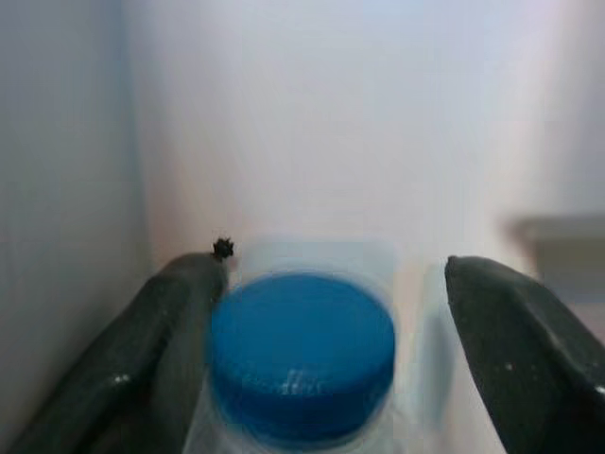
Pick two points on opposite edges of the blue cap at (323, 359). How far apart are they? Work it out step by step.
Actual span ≈ 3.1 cm
Opposite edges: (211, 359), (393, 359)
Apparent span = 393 − 211 = 182 px
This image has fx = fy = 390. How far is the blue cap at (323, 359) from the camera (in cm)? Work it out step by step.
Depth = focal length × actual span ÷ apparent span = 390 × 3.1 ÷ 182 = 6.6 cm
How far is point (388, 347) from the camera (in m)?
0.068
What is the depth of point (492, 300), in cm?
7.7
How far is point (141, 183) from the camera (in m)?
0.094
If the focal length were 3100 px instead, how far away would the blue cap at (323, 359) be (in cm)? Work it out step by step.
Depth = focal length × actual span ÷ apparent span = 3100 × 3.1 ÷ 182 = 52.8 cm
